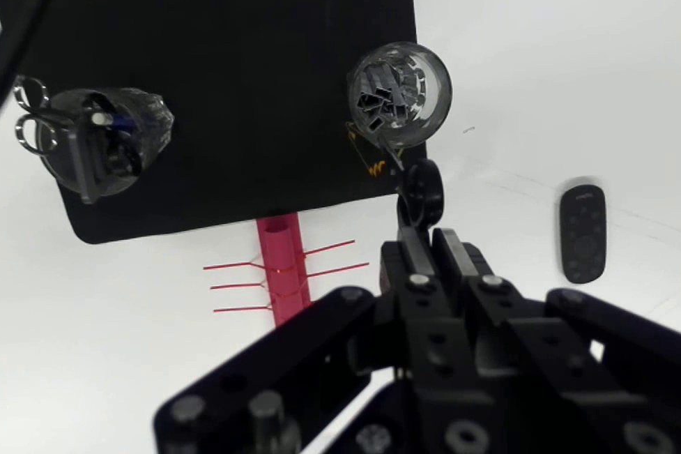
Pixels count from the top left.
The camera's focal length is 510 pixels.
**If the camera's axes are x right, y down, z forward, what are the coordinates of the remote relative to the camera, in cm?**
(27.0, 3.3, 56.6)

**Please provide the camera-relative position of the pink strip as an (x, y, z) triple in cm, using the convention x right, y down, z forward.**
(-6.1, 4.8, 51.9)

